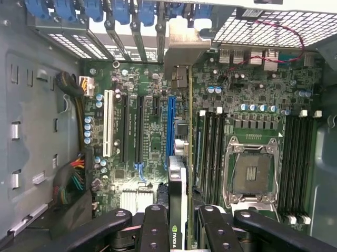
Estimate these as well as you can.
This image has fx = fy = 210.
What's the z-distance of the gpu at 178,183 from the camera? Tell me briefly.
13.2 centimeters from the camera.
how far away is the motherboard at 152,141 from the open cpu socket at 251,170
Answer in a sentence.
The distance is about 14.4 centimeters.
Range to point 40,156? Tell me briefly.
Roughly 19.2 centimeters from the viewpoint.
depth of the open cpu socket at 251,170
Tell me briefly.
Depth: 28.8 centimeters.
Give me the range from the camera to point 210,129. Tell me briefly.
Estimated at 28.2 centimeters.
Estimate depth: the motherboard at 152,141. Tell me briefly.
Around 28.1 centimeters.
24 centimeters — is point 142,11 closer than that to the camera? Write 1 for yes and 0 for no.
1
